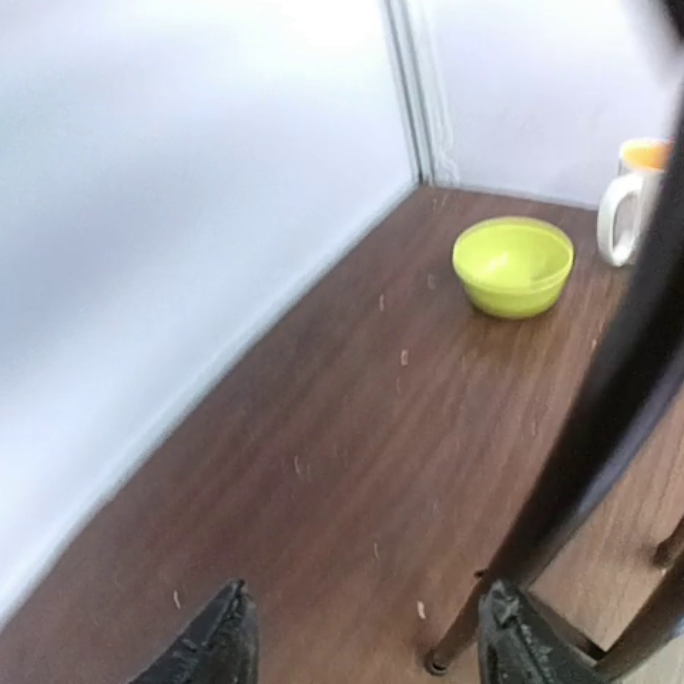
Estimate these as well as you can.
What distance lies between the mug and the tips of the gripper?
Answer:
43.2 cm
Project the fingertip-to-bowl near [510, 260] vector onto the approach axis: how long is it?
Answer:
40.8 cm
